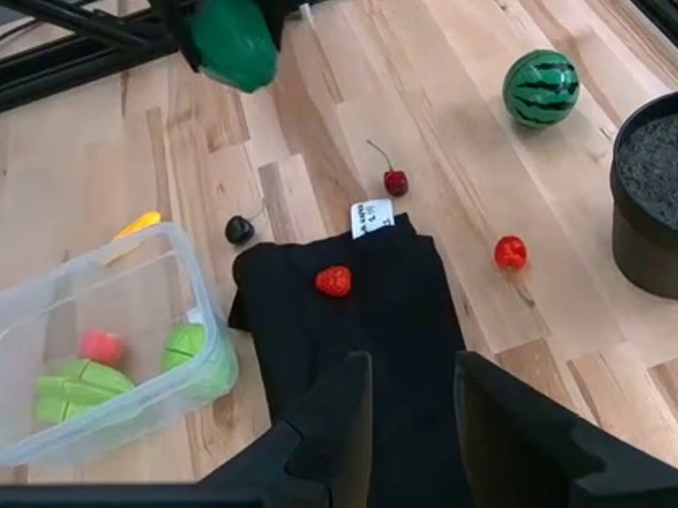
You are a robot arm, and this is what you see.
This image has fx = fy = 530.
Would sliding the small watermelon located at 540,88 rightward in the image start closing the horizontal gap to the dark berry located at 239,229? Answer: no
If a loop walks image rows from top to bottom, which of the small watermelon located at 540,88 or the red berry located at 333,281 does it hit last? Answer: the red berry
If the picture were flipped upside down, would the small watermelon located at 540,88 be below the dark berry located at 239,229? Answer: yes
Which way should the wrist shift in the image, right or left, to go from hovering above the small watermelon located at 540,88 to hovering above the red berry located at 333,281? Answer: left
